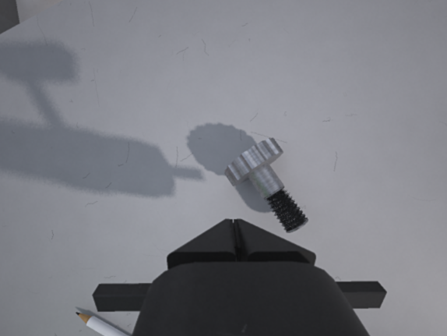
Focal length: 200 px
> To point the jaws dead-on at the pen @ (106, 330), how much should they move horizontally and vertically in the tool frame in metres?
0.118 m to the left, 0.135 m down
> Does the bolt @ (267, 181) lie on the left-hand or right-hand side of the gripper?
right
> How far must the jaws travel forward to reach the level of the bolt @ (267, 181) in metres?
0.034 m
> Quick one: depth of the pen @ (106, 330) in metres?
0.197 m
